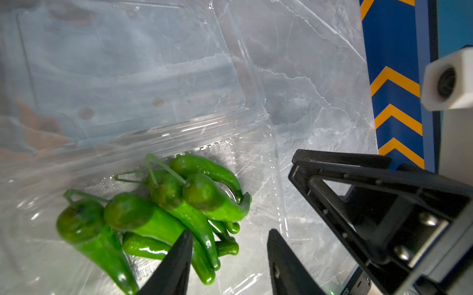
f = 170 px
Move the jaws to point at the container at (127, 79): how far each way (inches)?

3.5 inches to the left, 2.8 inches up

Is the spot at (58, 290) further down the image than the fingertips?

yes

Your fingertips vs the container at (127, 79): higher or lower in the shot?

lower

